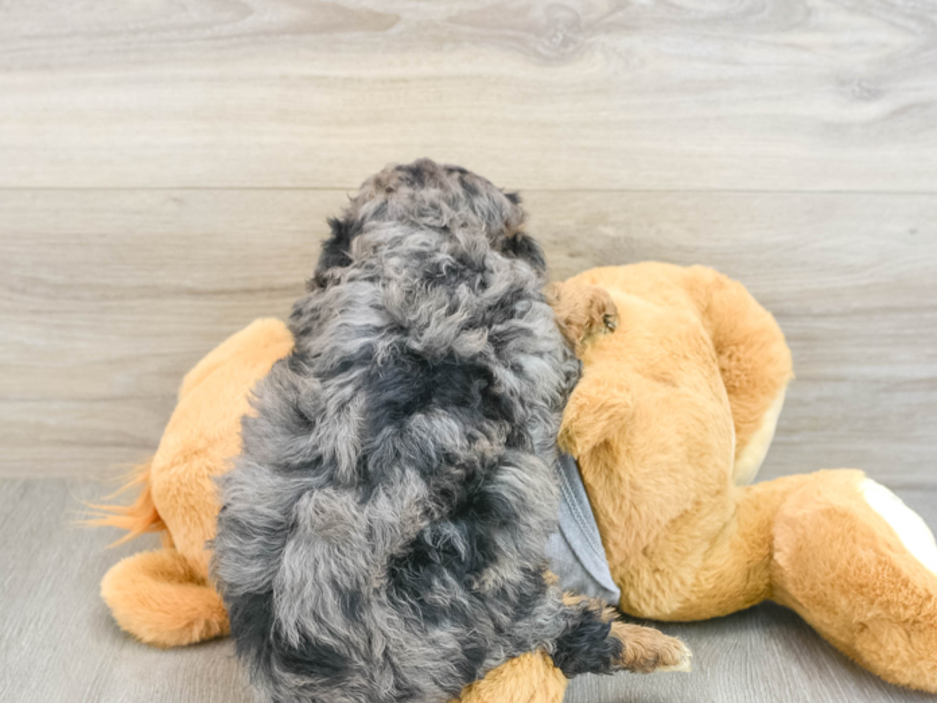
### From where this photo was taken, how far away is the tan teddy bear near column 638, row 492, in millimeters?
Depth: 541mm.

